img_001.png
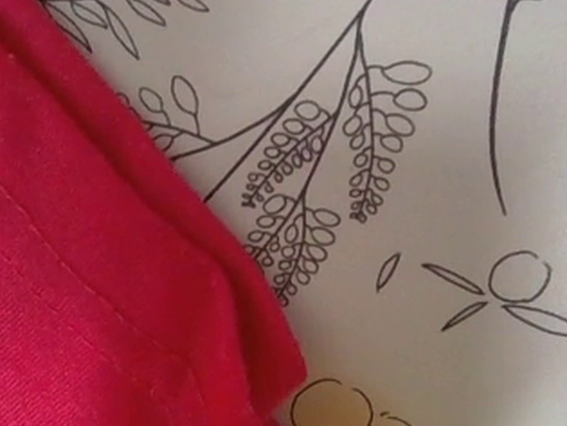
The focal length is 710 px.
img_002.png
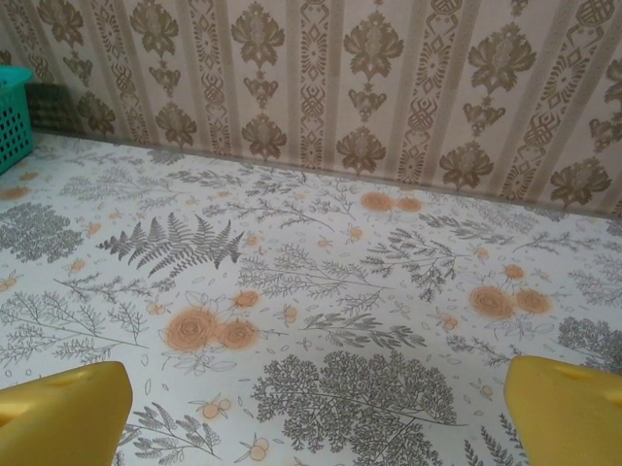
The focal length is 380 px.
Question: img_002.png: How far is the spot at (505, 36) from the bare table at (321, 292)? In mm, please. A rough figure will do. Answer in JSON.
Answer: {"value_mm": 333}

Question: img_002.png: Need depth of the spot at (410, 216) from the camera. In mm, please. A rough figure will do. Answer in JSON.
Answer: {"value_mm": 459}

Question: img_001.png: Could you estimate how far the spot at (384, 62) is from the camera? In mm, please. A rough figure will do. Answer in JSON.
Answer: {"value_mm": 80}

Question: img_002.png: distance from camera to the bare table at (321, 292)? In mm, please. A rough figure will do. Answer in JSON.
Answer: {"value_mm": 370}

